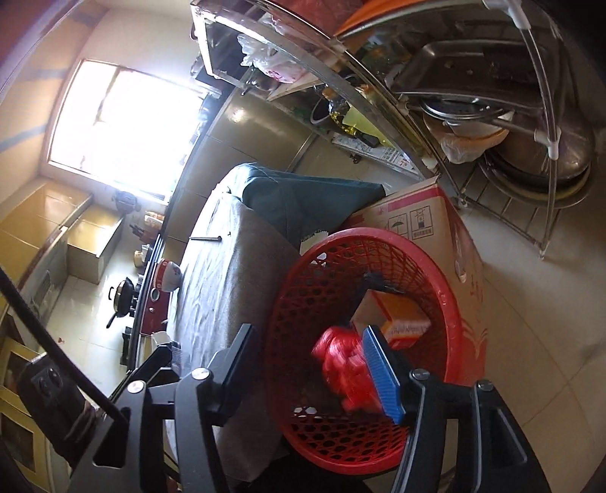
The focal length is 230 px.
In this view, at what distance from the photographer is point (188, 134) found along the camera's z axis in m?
1.65

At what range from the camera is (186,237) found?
5.542 ft

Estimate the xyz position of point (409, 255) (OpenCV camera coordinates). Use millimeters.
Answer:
(78, -9, 166)

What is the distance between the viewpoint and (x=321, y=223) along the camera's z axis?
1.320 feet

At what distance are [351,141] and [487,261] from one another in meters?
0.71

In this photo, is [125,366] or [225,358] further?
[125,366]

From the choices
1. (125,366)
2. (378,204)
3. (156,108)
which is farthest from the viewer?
(156,108)

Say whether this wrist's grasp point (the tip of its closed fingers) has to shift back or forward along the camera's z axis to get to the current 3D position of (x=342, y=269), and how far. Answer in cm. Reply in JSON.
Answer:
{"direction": "forward", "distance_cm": 14.9}

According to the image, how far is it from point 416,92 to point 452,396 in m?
0.41

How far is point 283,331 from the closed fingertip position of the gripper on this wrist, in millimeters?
171

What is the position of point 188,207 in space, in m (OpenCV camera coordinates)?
(-0.906, -0.451, 1.564)

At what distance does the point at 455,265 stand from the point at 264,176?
334mm

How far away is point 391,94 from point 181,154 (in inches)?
77.18

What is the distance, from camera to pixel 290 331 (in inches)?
11.60

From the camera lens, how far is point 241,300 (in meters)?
0.27

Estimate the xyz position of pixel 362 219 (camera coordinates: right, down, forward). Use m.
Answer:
(0.100, -0.087, 0.406)

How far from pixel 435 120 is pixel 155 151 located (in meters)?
2.26

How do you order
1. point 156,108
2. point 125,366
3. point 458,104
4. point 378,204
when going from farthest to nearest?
1. point 156,108
2. point 125,366
3. point 378,204
4. point 458,104

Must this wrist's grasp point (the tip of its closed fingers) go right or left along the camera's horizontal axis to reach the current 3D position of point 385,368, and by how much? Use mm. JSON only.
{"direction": "right", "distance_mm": 30}

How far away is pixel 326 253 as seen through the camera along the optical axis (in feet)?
0.87

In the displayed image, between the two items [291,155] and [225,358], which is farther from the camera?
[291,155]

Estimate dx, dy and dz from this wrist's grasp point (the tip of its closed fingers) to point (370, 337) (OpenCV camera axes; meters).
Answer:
(0.030, -0.001, -0.019)

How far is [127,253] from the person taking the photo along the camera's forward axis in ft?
6.13

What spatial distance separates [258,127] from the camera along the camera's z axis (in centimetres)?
136.0

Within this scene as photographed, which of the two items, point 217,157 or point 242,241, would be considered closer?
point 242,241

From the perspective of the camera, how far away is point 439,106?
0.27m

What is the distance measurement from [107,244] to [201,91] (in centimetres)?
156.4
